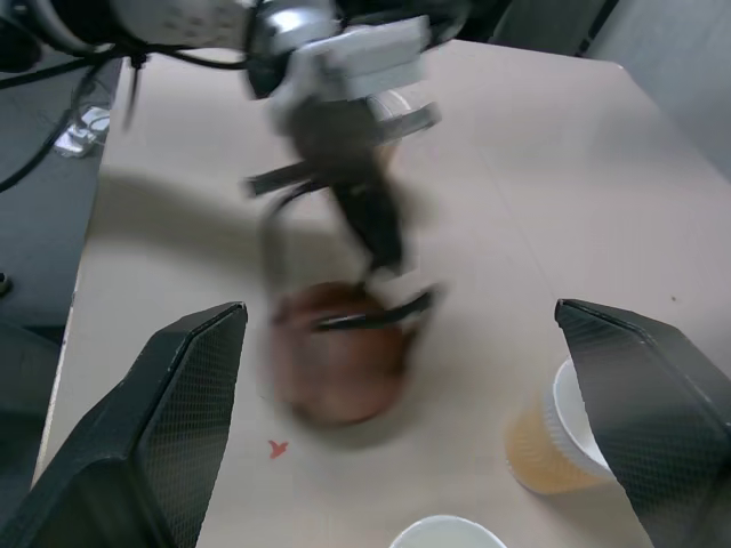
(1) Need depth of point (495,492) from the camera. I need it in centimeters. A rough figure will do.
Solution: about 31 centimeters
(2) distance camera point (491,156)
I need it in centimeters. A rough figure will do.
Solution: about 54 centimeters
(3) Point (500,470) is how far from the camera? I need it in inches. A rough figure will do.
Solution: about 12 inches
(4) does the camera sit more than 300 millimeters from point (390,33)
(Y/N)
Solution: N
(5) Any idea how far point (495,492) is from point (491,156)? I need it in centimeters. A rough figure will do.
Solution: about 38 centimeters
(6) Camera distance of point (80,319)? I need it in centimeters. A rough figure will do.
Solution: about 31 centimeters
